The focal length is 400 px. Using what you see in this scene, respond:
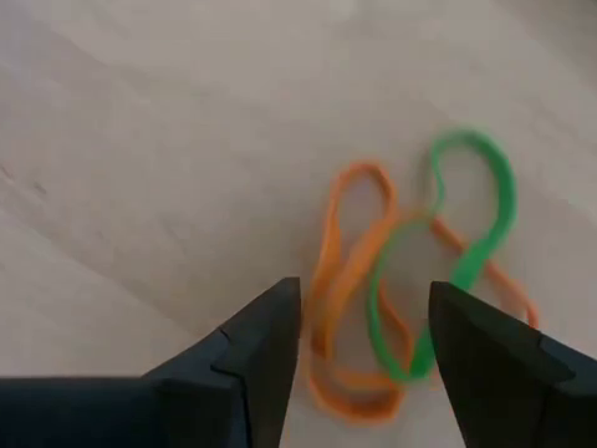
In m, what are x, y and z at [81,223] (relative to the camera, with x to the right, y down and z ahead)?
(-0.058, 0.000, 0.113)

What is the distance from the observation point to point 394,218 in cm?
11.4

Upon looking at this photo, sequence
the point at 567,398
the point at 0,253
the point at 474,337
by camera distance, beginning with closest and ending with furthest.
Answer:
the point at 567,398
the point at 474,337
the point at 0,253

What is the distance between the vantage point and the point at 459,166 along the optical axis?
11.5 cm

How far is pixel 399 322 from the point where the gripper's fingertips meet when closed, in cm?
1.4

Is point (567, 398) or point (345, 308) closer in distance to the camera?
point (567, 398)

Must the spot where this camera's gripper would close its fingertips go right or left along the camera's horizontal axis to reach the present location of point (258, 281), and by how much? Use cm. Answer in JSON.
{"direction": "left", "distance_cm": 3.0}

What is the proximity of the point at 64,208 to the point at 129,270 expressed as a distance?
0.024 metres

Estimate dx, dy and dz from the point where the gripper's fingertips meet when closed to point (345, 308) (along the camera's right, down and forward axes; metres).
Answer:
(-0.006, 0.005, 0.006)

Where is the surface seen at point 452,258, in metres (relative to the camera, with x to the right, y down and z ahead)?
(0.045, 0.010, 0.114)

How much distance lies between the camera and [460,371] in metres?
0.084

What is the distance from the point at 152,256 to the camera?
113 millimetres

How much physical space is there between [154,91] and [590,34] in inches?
5.13

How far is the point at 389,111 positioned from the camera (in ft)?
0.376

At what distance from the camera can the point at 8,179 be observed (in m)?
0.112

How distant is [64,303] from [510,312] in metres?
0.125

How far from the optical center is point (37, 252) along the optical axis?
0.368ft

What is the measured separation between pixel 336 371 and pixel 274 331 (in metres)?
0.046

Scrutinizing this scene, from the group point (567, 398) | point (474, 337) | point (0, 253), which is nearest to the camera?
point (567, 398)

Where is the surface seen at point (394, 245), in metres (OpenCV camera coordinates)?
(0.028, 0.006, 0.114)

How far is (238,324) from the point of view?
0.253ft

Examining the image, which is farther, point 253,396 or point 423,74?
point 423,74

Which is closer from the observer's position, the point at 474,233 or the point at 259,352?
the point at 259,352

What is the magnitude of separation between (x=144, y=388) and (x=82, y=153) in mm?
95

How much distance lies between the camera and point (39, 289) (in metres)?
0.112

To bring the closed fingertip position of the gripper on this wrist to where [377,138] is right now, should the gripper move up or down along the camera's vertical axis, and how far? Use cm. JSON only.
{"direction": "up", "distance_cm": 4.3}

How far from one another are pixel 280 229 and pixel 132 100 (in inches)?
2.10
